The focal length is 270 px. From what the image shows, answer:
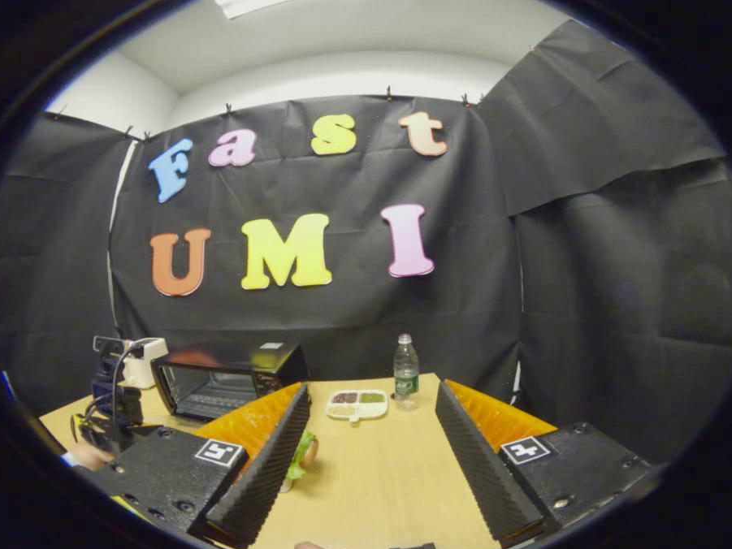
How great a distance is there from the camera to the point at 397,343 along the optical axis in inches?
36.37

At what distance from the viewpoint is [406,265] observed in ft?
3.054

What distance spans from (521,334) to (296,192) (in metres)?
1.085

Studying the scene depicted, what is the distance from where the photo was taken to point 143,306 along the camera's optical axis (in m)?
0.891

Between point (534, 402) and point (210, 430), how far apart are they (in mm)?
1080

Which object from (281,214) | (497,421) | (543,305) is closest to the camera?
(497,421)

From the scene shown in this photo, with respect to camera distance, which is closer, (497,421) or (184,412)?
(497,421)

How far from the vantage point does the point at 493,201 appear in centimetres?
92.7

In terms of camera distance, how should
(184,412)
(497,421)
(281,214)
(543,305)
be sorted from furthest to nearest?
(281,214), (543,305), (184,412), (497,421)

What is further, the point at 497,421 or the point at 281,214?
the point at 281,214

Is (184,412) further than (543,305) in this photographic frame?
No

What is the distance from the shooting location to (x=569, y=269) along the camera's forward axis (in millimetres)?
624

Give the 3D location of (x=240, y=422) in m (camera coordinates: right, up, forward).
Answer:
(-0.055, -0.073, 0.087)

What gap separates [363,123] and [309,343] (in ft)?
3.483

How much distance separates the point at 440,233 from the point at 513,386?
796mm

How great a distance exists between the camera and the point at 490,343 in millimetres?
903

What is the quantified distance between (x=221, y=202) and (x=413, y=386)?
103.2 centimetres

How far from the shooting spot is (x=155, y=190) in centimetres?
90.1

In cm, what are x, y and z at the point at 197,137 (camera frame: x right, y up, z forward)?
(-82.2, 77.8, 91.6)

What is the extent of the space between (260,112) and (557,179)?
4.142ft

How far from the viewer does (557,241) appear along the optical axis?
26.33 inches

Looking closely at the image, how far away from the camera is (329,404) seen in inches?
24.48

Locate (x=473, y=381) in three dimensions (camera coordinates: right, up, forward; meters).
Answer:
(0.430, -0.478, 0.904)
